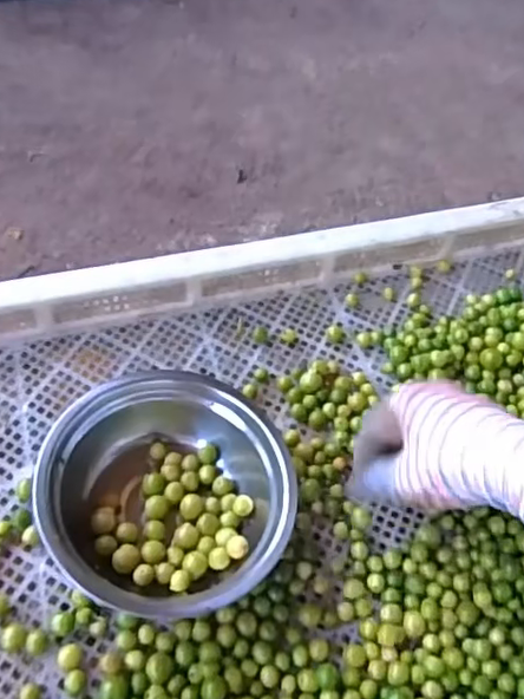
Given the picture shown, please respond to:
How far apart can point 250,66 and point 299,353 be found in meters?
1.11

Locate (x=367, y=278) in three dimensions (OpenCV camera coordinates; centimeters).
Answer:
(9.4, -6.5, 60.7)

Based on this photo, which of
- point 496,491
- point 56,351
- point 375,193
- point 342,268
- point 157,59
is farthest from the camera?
point 157,59

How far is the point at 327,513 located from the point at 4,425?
0.24m

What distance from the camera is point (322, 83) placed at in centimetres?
144.2

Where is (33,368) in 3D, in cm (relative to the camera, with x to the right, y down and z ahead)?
(-17.5, 1.3, 52.9)

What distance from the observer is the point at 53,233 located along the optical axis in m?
1.11

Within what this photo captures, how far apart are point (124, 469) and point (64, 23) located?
140.4 centimetres

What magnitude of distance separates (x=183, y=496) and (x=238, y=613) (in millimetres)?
77

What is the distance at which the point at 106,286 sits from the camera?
21.50 inches

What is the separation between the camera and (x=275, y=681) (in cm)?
41.1

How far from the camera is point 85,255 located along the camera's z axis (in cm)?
108.2

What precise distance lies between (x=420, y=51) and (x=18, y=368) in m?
1.36

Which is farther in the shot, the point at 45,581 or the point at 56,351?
the point at 56,351

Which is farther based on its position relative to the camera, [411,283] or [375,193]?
[375,193]

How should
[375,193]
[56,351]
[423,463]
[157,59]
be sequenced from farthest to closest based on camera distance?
1. [157,59]
2. [375,193]
3. [56,351]
4. [423,463]

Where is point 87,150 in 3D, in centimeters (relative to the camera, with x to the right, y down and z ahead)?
(-32.4, -37.3, 124.7)

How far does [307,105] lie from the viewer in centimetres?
138.1

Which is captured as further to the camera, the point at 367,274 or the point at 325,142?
the point at 325,142

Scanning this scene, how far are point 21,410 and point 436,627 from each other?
0.32 meters

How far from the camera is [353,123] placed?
4.435 ft

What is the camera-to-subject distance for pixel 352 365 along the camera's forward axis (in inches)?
22.04

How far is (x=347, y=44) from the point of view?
1567 mm
